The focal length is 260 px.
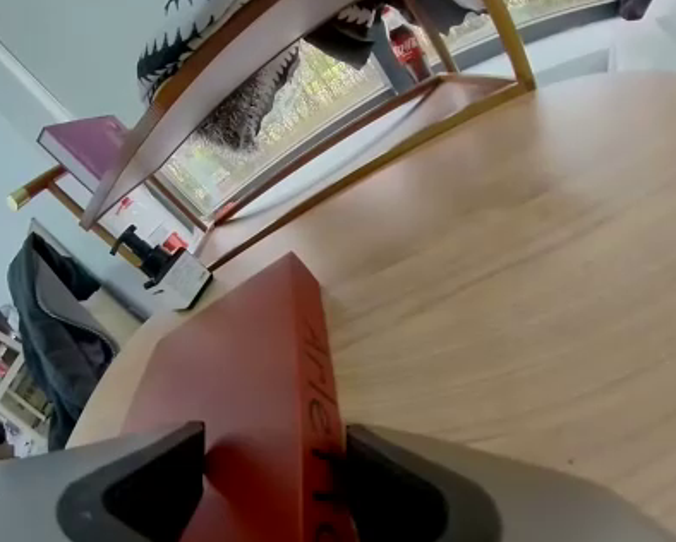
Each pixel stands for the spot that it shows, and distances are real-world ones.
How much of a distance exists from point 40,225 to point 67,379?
2.704 feet

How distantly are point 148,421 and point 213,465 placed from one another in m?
0.063

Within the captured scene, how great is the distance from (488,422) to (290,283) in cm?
10.6

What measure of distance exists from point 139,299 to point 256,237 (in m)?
0.885

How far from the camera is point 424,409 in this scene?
0.099 metres

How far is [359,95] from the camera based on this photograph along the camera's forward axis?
2.523 feet

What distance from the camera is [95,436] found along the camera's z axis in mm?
210

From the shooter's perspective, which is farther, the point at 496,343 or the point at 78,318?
the point at 78,318

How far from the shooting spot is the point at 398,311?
14.4cm

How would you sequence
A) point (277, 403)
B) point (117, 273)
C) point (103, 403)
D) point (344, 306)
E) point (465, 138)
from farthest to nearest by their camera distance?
point (117, 273), point (103, 403), point (465, 138), point (344, 306), point (277, 403)

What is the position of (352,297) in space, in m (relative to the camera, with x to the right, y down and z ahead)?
(0.010, 0.017, 0.171)

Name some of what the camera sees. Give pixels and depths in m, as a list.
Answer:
- red cover [247, 369]: 0.104 m

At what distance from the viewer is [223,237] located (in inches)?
21.26

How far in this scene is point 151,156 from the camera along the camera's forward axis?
0.361 meters

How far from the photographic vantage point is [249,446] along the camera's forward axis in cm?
8.0

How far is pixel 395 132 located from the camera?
0.447m

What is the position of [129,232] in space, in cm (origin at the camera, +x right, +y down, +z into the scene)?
(-26.7, -5.9, 26.9)

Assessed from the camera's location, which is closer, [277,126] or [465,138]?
[465,138]
